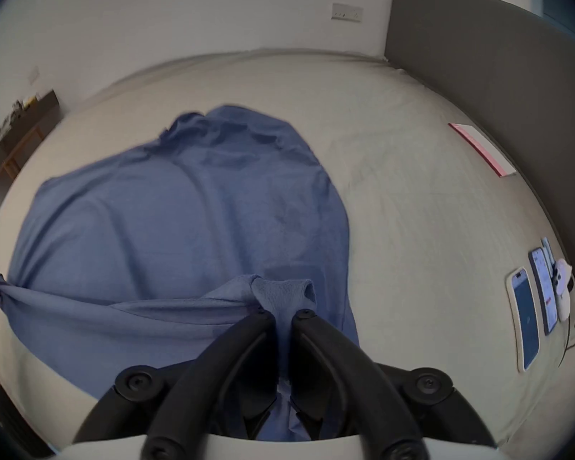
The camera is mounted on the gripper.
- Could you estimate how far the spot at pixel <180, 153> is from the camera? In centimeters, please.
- It's roughly 26.4 centimeters from the lens.
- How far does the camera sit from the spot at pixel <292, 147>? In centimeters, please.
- Roughly 26.3 centimeters from the viewpoint.
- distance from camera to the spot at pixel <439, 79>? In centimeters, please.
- Estimated at 51.0 centimeters.
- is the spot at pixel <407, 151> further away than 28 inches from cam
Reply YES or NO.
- NO
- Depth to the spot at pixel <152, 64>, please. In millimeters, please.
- 711 millimeters.
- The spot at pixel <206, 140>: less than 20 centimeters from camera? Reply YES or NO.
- NO
